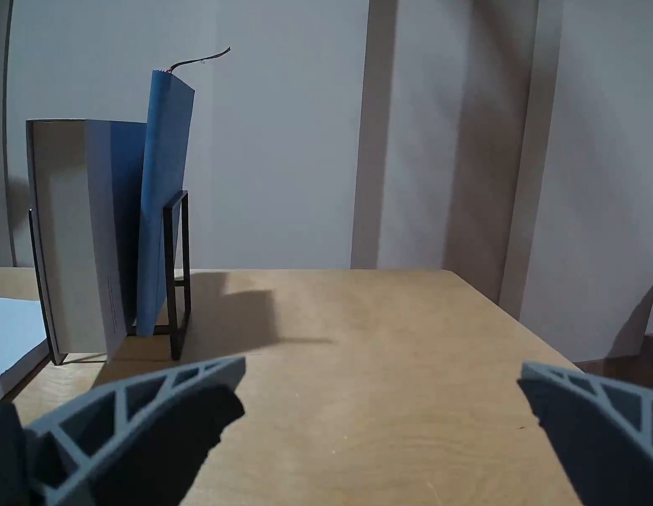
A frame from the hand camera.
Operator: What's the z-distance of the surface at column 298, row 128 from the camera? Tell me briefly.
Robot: The z-distance from the camera to the surface at column 298, row 128 is 1381mm.
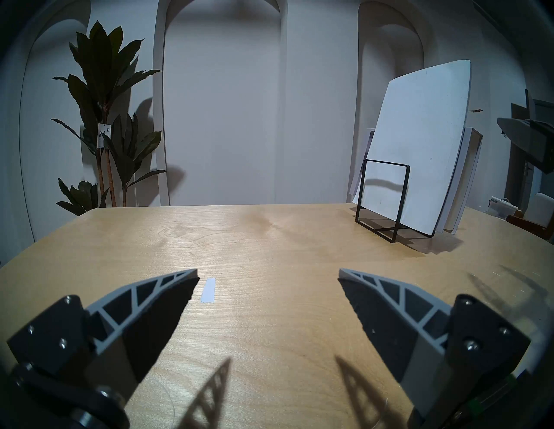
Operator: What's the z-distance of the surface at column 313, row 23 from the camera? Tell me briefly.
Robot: The z-distance from the camera to the surface at column 313, row 23 is 1151mm.
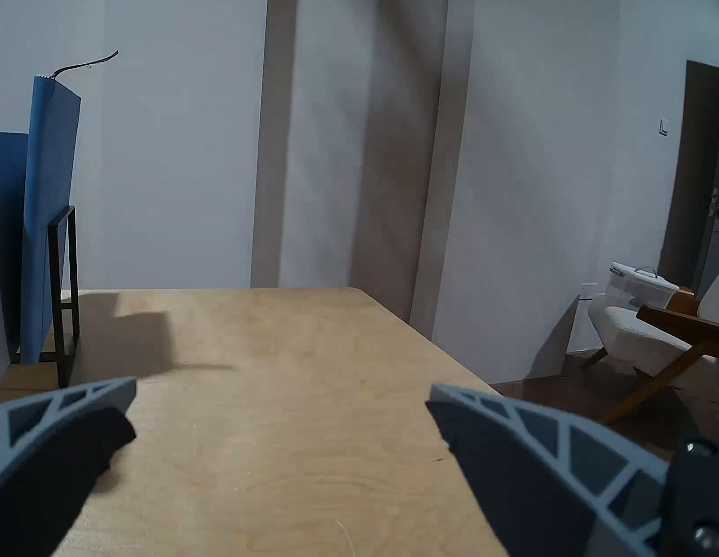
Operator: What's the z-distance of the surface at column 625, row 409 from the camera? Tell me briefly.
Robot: The z-distance from the camera to the surface at column 625, row 409 is 1821mm.
